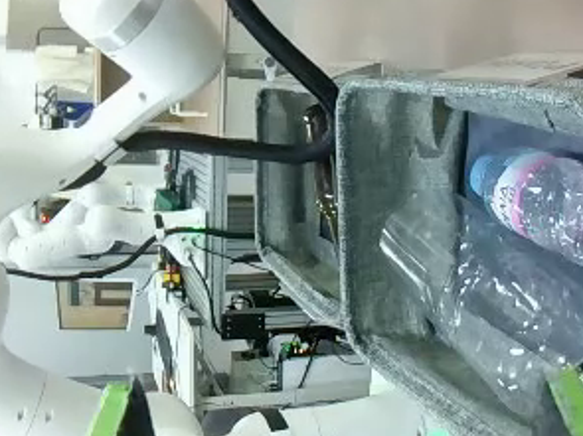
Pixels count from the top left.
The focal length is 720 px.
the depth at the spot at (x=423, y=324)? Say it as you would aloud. sixty centimetres
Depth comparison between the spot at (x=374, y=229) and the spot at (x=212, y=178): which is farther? the spot at (x=212, y=178)
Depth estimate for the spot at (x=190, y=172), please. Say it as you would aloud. two hundred fifty centimetres
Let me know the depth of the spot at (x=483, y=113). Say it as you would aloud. fifty-one centimetres
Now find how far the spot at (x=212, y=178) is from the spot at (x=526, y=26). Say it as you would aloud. one hundred eighty-two centimetres
